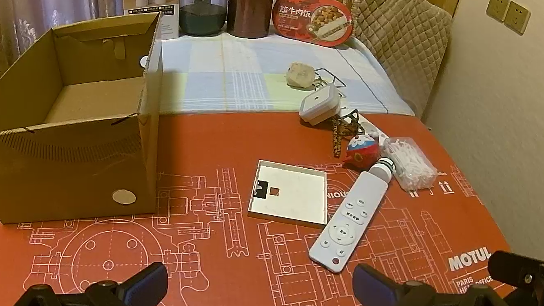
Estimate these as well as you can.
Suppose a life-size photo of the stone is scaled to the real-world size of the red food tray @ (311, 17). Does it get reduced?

no

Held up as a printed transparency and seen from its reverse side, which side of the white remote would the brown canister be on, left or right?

right

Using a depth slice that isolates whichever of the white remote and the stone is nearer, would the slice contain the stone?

no

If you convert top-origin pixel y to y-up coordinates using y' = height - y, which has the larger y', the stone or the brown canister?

the brown canister

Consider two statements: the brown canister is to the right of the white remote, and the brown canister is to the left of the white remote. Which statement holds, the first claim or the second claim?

the second claim

